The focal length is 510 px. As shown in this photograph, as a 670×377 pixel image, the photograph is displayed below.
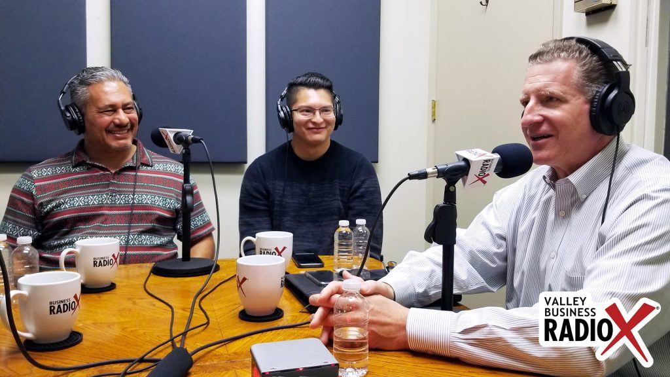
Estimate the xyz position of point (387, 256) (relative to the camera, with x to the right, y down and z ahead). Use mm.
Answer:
(328, 425, 3195)

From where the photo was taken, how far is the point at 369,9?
3.00 m

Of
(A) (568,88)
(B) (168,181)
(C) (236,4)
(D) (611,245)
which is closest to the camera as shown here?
(D) (611,245)

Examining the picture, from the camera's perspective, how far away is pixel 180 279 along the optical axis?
1.41 metres

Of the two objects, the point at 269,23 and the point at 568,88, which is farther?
the point at 269,23

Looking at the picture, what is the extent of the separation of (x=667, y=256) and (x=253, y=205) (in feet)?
5.17

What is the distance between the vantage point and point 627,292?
87 centimetres

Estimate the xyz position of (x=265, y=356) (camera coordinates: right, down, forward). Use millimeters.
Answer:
(-99, 241, 739)

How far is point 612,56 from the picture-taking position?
1075mm

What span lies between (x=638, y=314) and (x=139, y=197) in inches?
69.1

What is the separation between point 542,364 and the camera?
84 cm

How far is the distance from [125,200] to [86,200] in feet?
0.46

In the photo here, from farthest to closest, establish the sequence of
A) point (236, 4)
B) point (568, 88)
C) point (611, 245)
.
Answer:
point (236, 4)
point (568, 88)
point (611, 245)

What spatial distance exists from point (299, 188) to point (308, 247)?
1.01ft

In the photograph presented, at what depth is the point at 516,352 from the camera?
85 cm

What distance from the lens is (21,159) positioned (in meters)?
2.51

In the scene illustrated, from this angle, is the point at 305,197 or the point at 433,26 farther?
the point at 433,26

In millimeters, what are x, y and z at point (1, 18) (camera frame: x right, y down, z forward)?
(-1588, -809, 2447)

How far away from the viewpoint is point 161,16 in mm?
2678

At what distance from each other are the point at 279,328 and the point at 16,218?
1.45 m

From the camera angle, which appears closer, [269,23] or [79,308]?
[79,308]

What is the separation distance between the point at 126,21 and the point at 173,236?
1.23 m

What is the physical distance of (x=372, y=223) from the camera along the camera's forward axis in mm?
2135
